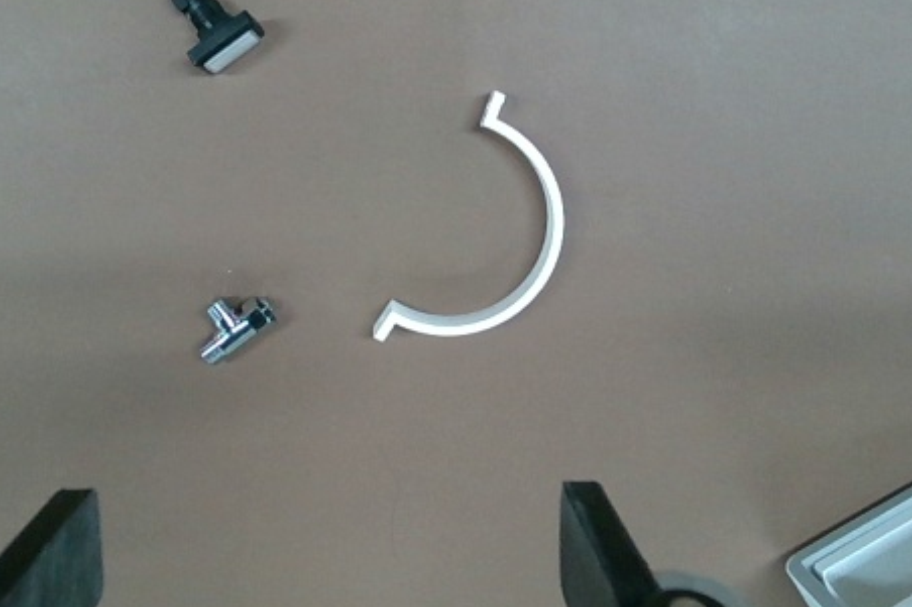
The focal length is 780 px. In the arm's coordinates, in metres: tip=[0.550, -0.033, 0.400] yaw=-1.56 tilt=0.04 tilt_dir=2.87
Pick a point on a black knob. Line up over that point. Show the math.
Black knob: at (216, 33)
Spot straight below the gripper: (376, 223)
Offset right in the image ~ -0.106 m
Offset up in the image ~ 0.135 m
Image right, in the arm's axes = (cos(yaw), sin(yaw)) = (cos(-1.56), sin(-1.56)) = (0.011, -1.000)
Image up, in the arm's axes = (-sin(yaw), cos(yaw)) = (1.000, 0.011)
Move = offset right * image right + offset up * image up = -0.106 * (0.011, -1.000) + 0.135 * (1.000, 0.011) = (0.134, 0.107) m
Target = tip + move = (0.550, -0.033) + (0.134, 0.107) = (0.684, 0.074) m
Length of the move = sqrt(0.134**2 + 0.107**2) = 0.171 m
Lined up already (within 0.02 m)? 0.171 >= 0.02, so no
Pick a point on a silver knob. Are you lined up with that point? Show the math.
Silver knob: at (237, 325)
Spot straight below the gripper: (376, 223)
Offset right in the image ~ -0.101 m
Offset up in the image ~ -0.070 m
Image right, in the arm's axes = (cos(yaw), sin(yaw)) = (cos(-1.56), sin(-1.56)) = (0.011, -1.000)
Image up, in the arm's axes = (-sin(yaw), cos(yaw)) = (1.000, 0.011)
Move = offset right * image right + offset up * image up = -0.101 * (0.011, -1.000) + (-0.070) * (1.000, 0.011) = (-0.071, 0.100) m
Target = tip + move = (0.550, -0.033) + (-0.071, 0.100) = (0.479, 0.067) m
Length of the move = sqrt((-0.071)**2 + 0.100**2) = 0.123 m
Lined up (within 0.02 m)? 0.123 >= 0.02, so no
